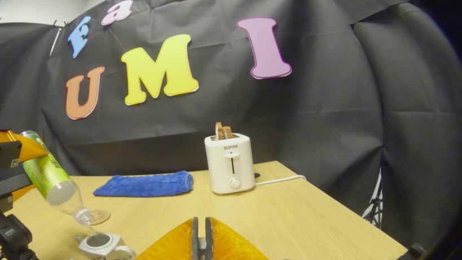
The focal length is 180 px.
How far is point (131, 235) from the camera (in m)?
0.289
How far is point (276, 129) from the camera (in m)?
0.661
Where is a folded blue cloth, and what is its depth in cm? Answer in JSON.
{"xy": [144, 183], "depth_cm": 58.0}
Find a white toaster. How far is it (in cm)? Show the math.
Position in the image: (229, 163)
Edges: (208, 166), (252, 160)
Size in the image = √((252 - 208)² + (166 - 160)²) = 44 px
Physical size ≈ 12.0 cm
Distance from the camera = focal length × physical size / size in the image = 180 × 12.0 / 44 = 49.1 cm
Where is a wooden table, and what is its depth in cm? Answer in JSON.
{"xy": [293, 226], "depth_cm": 26.3}
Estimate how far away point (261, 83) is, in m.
0.624
